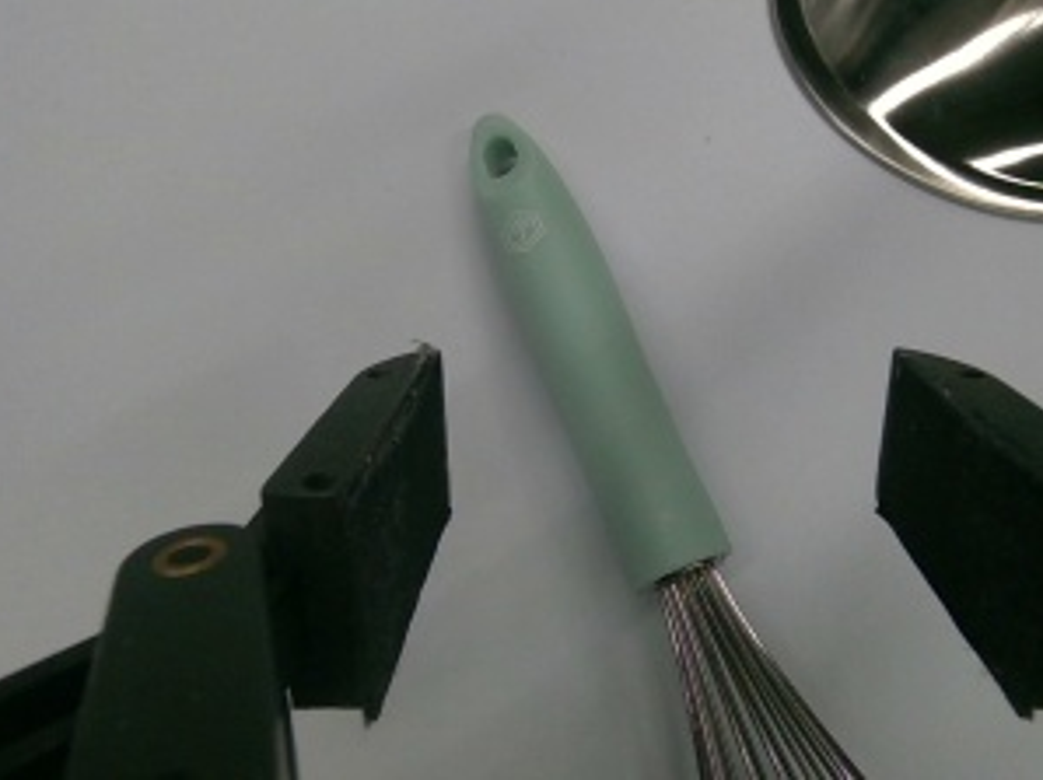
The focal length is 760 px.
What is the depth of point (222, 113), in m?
0.216
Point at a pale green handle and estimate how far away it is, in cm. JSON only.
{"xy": [663, 526], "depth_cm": 14.7}
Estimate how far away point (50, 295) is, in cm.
19.6
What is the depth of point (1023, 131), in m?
0.209
